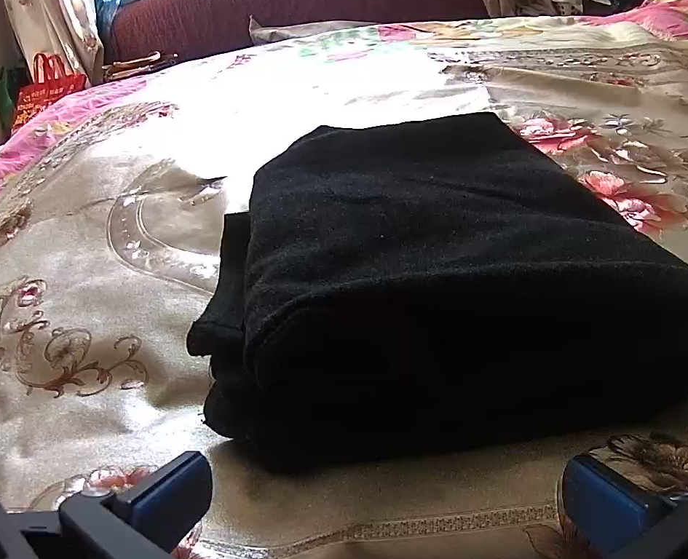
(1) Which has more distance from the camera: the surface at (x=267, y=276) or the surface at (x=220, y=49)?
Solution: The surface at (x=220, y=49)
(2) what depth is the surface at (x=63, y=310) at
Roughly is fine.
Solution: 36 centimetres
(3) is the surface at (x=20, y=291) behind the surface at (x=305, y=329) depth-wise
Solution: Yes
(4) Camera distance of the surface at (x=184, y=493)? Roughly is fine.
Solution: 12 centimetres
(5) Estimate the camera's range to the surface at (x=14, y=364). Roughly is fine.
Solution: 32 centimetres
